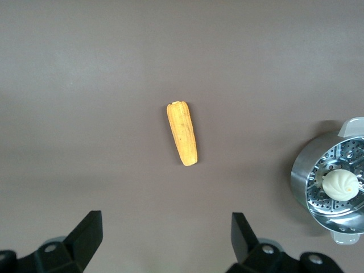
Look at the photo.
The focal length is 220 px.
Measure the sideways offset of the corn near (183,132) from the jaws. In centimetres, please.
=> That's 1.3 cm to the right.
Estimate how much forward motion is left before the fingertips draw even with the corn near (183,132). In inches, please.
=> Roughly 13.9 in.
